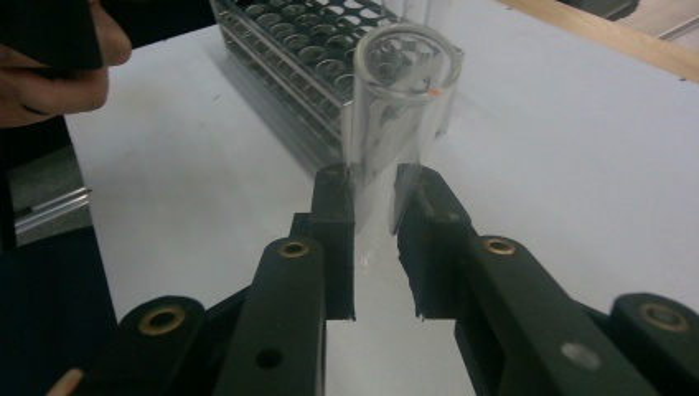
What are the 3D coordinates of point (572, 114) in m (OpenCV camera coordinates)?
(0.194, -0.072, 0.309)

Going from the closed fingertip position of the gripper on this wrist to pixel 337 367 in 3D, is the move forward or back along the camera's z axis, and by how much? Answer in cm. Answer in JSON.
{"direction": "forward", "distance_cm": 7.9}

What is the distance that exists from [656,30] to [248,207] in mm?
2230

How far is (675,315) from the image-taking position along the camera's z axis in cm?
5.9

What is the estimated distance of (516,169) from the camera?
0.273m

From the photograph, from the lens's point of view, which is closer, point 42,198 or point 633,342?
point 633,342

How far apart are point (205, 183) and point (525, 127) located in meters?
0.266

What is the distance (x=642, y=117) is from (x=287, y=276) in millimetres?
361

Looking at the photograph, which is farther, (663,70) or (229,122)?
(663,70)

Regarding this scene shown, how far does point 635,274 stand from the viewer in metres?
0.215

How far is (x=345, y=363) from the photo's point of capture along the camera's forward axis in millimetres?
192

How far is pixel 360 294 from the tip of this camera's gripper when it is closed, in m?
0.117

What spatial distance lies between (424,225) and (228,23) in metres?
0.340

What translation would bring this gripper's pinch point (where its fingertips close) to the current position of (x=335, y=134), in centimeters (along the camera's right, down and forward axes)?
(-1.8, -5.0, 13.5)

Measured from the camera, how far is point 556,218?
24.3cm

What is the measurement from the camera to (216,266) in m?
0.234

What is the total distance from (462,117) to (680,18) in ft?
7.292

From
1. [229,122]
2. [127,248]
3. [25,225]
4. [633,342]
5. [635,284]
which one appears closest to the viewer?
[633,342]

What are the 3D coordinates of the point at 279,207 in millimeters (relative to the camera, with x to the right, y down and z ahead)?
(-51, 7, 262)

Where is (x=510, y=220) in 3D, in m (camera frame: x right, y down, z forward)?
(0.110, 0.015, 0.244)

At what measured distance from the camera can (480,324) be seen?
0.228 ft

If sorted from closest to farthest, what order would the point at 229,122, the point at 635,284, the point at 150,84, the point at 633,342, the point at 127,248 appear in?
the point at 633,342, the point at 635,284, the point at 127,248, the point at 229,122, the point at 150,84

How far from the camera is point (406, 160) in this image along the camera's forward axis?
0.073 metres

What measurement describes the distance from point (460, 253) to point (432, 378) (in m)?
0.137

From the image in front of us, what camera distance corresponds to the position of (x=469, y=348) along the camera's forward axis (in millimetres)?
75

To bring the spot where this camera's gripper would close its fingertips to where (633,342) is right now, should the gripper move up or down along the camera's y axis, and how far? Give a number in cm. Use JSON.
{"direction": "down", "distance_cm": 1.7}

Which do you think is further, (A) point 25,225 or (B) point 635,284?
(A) point 25,225
